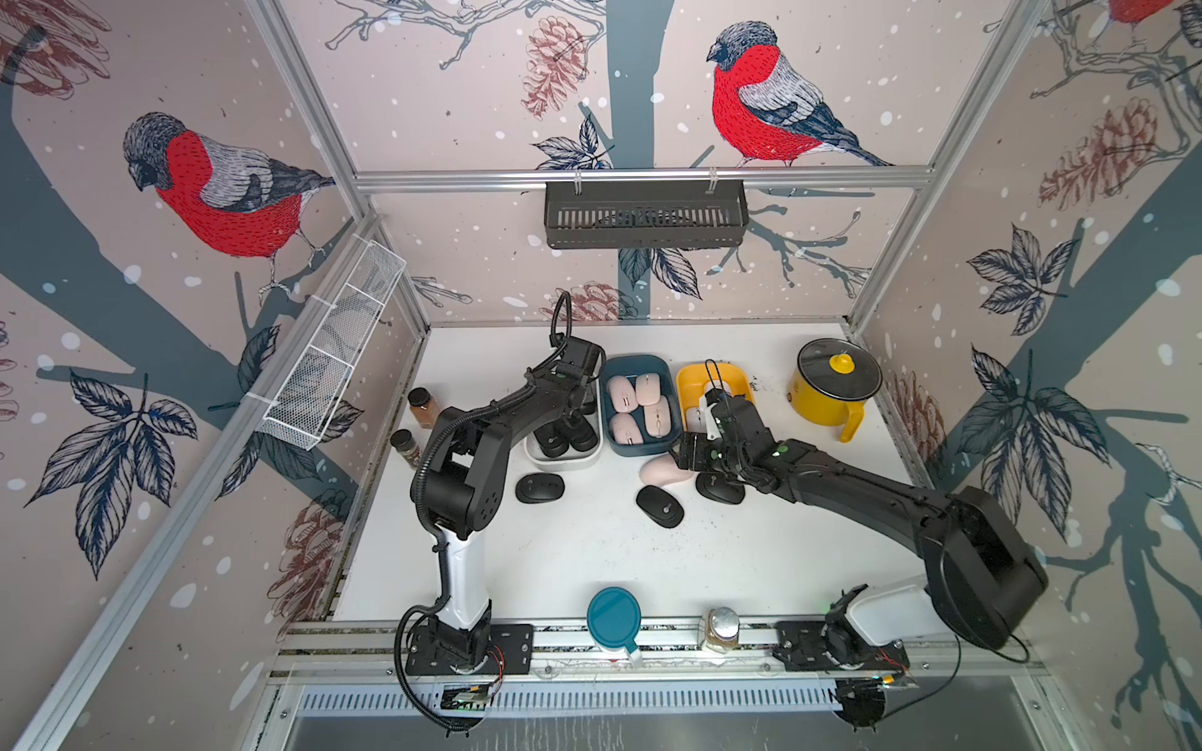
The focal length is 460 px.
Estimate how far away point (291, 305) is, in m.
0.810
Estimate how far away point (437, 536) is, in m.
0.533
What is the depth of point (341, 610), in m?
0.794
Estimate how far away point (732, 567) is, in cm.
83.7
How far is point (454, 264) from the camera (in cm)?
111.2
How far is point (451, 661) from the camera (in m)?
0.685
